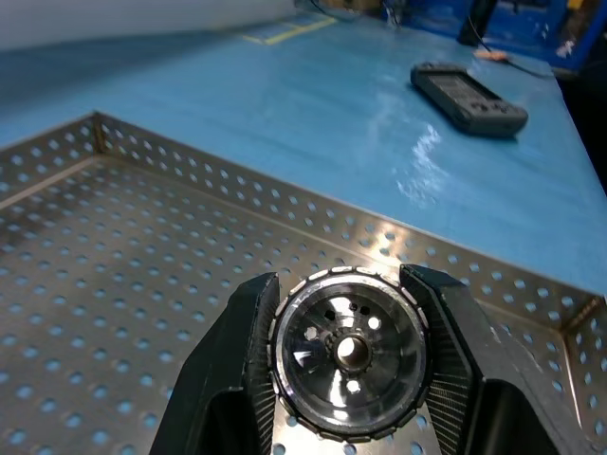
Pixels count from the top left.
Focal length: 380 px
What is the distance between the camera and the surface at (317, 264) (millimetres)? 262
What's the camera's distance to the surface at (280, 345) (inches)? 3.2
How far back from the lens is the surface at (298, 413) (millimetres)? 77
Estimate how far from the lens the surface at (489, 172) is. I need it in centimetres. 41.7
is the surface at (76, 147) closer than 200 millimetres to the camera No
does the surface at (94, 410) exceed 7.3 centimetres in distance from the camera Yes
